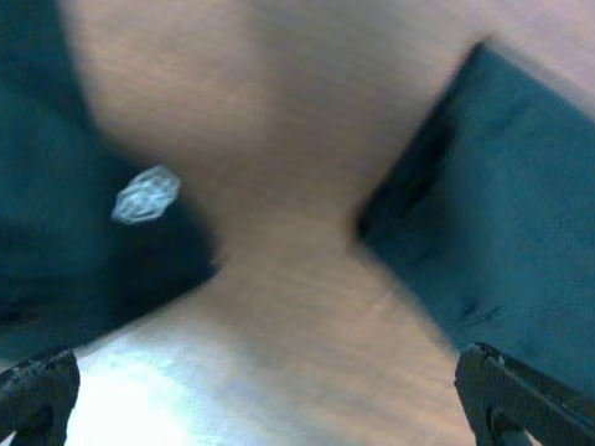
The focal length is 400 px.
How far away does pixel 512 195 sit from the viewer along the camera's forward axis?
7.91 inches

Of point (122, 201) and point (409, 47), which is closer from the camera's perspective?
point (122, 201)

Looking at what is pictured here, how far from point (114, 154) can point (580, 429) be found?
0.158 meters

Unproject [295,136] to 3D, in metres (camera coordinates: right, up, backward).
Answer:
(-0.001, 0.038, -0.180)

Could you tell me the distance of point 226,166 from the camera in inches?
6.78

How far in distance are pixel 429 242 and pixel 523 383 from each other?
0.115 meters

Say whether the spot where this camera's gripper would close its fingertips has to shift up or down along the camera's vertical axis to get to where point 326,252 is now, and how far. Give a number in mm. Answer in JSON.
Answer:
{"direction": "up", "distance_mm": 21}

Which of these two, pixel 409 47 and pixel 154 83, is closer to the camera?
pixel 154 83

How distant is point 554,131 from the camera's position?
20.9cm

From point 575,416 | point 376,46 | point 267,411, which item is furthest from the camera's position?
point 376,46

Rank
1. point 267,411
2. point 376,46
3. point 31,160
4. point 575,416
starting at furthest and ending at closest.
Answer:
point 376,46 > point 267,411 > point 31,160 > point 575,416

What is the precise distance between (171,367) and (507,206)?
17.1 cm

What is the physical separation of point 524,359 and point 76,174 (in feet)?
0.700

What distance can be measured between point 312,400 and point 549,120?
178 millimetres

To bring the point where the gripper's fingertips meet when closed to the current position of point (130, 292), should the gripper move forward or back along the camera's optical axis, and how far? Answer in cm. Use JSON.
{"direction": "forward", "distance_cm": 5.4}

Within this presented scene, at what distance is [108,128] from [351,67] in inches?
4.39

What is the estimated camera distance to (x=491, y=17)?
0.678ft

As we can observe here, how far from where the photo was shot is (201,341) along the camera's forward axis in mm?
164

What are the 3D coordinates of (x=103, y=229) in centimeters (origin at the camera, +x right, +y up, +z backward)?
(-7.3, -0.3, -14.7)

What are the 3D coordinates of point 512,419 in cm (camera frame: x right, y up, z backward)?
(4.0, -3.7, -7.8)

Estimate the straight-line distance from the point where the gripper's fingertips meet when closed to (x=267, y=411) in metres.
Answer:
0.086

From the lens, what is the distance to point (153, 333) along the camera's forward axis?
0.525 feet

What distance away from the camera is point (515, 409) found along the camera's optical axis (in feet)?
0.253

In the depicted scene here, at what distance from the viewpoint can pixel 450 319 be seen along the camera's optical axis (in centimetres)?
18.9

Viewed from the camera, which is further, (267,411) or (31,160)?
(267,411)

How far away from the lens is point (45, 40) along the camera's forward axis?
15.3 centimetres

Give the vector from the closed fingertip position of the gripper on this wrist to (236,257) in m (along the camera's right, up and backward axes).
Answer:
(-0.019, 0.019, -0.075)
